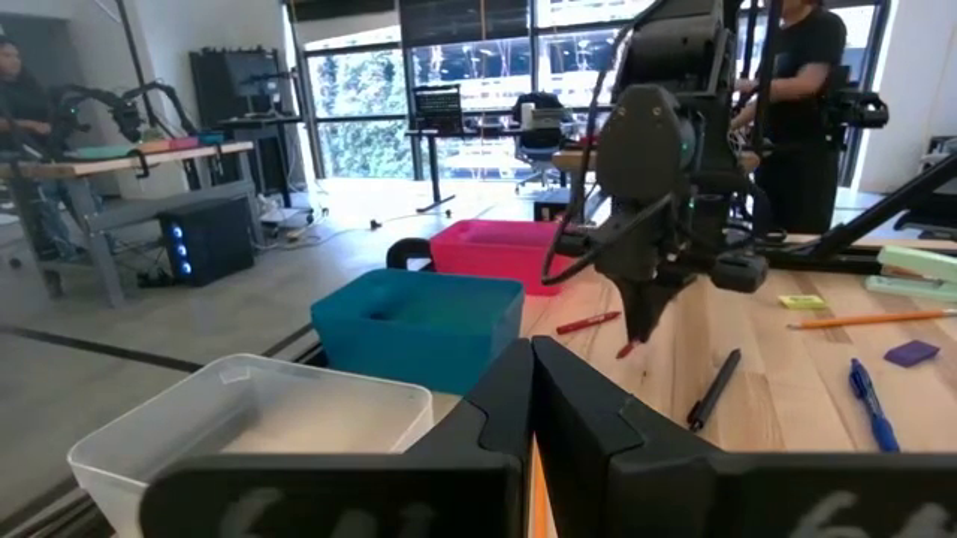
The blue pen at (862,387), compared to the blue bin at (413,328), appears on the right side in the image.
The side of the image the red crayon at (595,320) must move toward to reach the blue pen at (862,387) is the right.
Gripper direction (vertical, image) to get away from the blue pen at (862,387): up.
